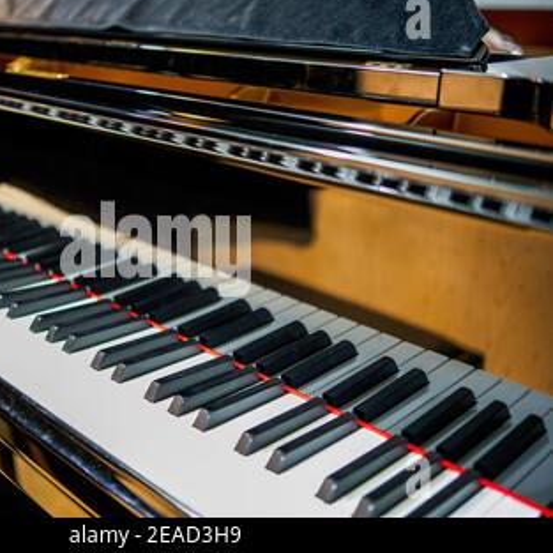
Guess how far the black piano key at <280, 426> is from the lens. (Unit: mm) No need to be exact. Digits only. 742
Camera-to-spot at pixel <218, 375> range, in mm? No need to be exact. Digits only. 809
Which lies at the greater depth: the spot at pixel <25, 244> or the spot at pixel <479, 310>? spot at pixel <25, 244>
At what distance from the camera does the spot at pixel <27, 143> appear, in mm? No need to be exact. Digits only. 1082
